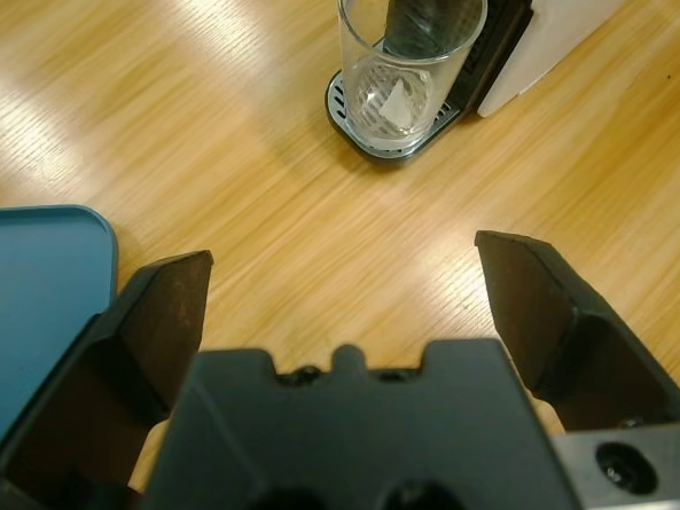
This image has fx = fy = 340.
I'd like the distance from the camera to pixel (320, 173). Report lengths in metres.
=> 0.269 metres
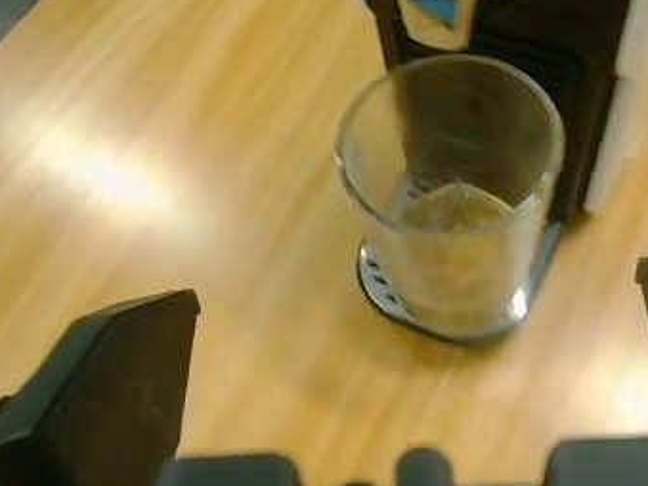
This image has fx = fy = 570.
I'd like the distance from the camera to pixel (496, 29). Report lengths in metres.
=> 0.192 metres
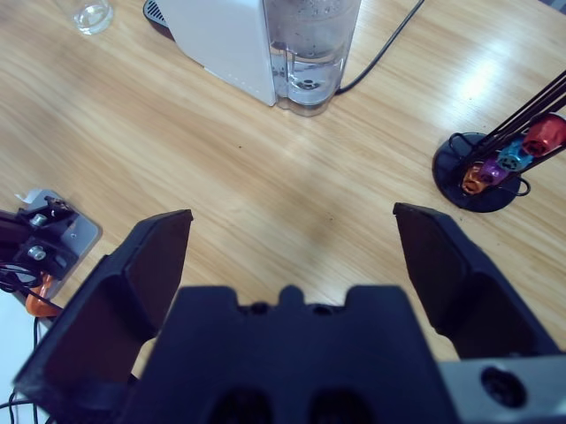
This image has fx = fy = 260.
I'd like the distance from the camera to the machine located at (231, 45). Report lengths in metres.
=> 0.305 metres
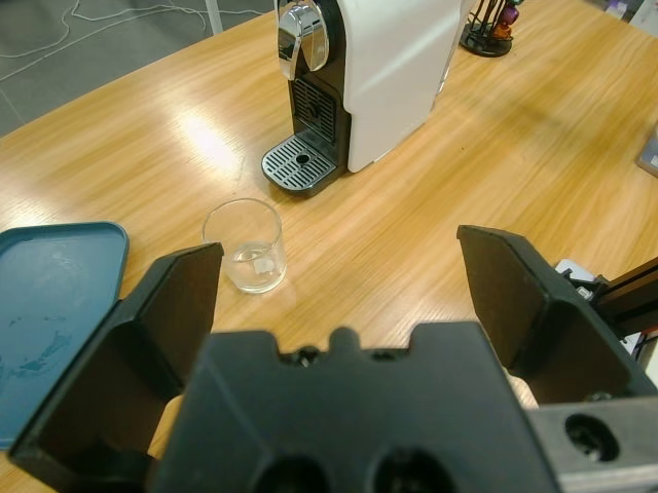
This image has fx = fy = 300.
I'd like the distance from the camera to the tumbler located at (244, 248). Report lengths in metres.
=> 0.367 metres
